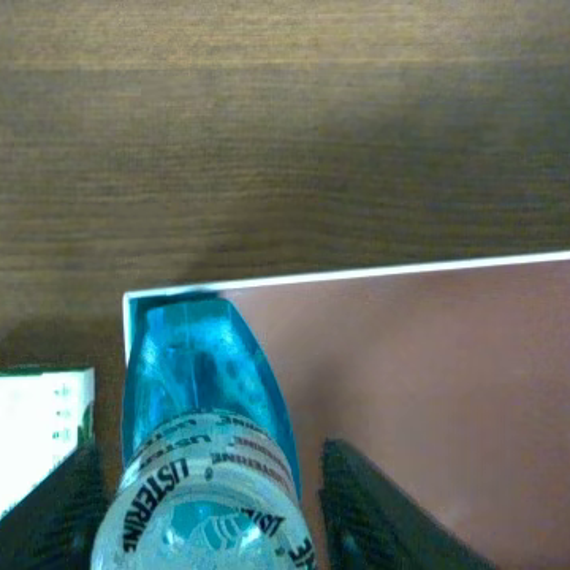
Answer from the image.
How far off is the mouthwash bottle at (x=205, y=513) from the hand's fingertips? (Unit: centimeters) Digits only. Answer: 2.8
